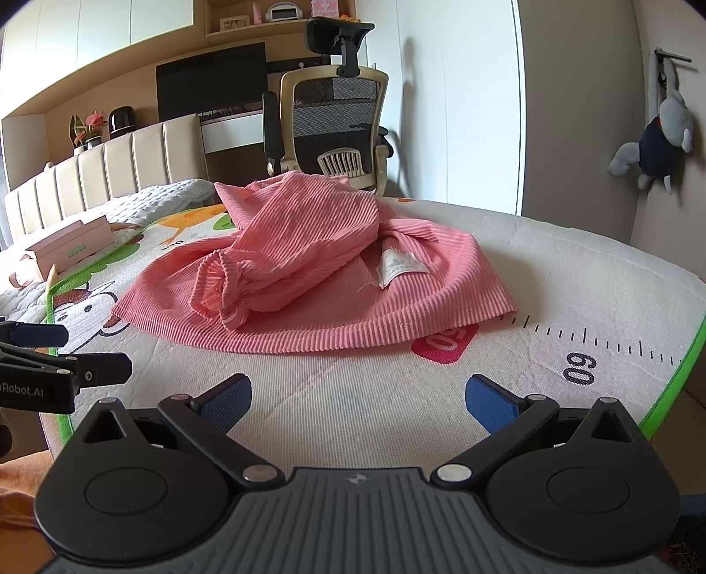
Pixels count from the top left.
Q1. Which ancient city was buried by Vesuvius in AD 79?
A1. Pompeii

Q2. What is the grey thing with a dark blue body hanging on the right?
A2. It is a plush toy.

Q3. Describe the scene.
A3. A crumpled piece of ribbed fabric lies on a pale printed mat with a green edge, in front of a robot gripper. Behind it are a padded headboard, a desk with a dark screen and a mesh-backed chair. Pale cabinets line the room, and a soft toy hangs on the right.

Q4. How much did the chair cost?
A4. Can't tell from the photo.

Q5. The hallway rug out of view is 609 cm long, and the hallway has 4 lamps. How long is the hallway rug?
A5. 609 cm

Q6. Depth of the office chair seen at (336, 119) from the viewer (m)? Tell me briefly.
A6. The office chair seen at (336, 119) appears at a camera distance of 1.096 metres.

